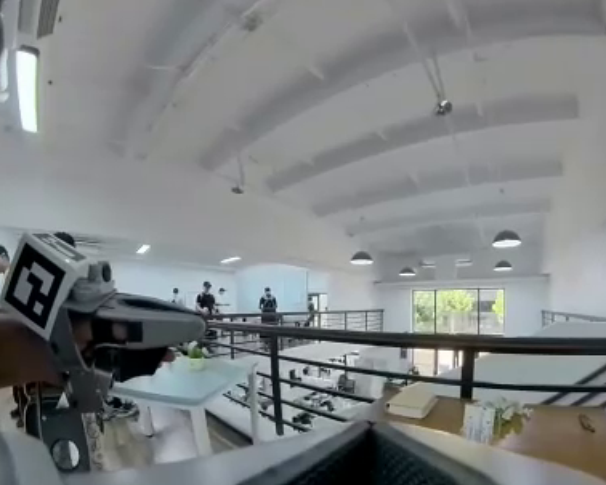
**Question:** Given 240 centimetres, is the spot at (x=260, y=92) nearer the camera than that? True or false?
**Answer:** false

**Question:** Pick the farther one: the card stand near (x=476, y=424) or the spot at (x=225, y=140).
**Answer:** spot at (x=225, y=140)

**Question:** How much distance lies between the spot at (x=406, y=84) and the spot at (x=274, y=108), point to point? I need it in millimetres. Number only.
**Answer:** 1689

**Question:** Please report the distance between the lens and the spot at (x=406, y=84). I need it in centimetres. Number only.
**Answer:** 266.1

